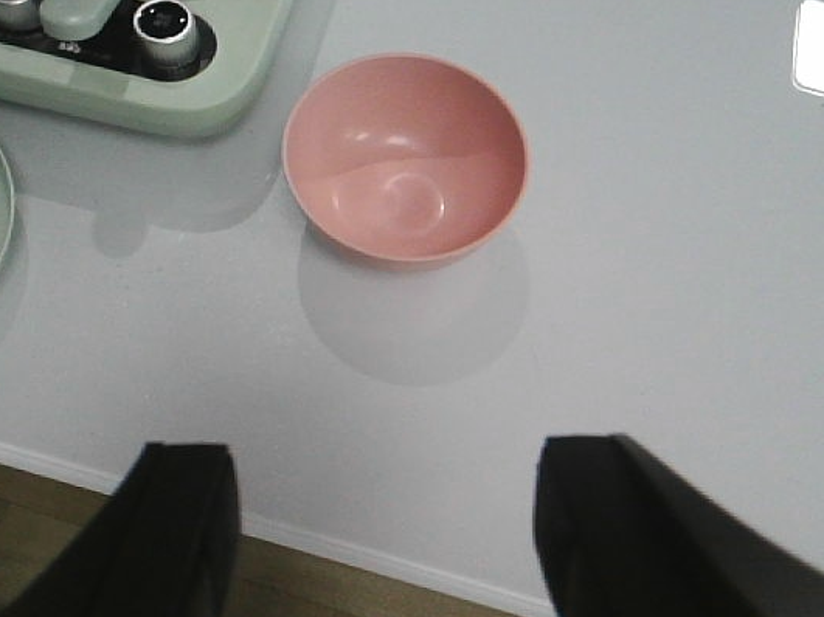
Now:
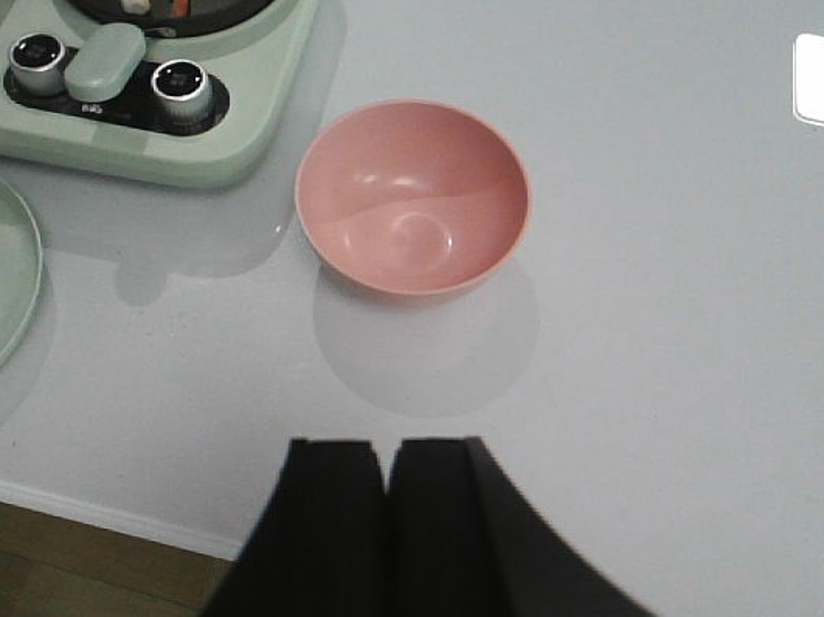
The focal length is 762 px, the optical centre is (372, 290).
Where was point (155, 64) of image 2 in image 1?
[138, 2]
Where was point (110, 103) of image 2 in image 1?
[89, 42]
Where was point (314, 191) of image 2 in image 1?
[303, 146]
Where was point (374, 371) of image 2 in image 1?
[359, 336]
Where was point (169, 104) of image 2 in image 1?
[152, 46]
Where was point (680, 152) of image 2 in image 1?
[683, 121]
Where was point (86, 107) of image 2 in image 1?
[63, 45]
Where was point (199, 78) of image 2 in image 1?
[184, 19]
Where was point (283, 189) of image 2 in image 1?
[270, 142]
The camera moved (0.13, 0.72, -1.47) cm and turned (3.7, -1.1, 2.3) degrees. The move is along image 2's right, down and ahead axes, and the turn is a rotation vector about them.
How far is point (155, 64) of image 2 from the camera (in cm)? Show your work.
Match in image 1: (138, 2)
Lens distortion: small
Without the rotation = (138, 2) rotated by (-3.7, 1.1, -2.3) degrees = (149, 67)
Disparity in x = 149 − 155 = -6 px, too small to triangulate
Depth ≈ 46.3 cm
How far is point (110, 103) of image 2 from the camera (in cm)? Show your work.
Match in image 1: (89, 42)
Lens distortion: small
Without the rotation = (89, 42) rotated by (-3.7, 1.1, -2.3) degrees = (102, 108)
Disparity in x = 102 − 110 = -8 px, too small to triangulate
Depth ≈ 44.9 cm
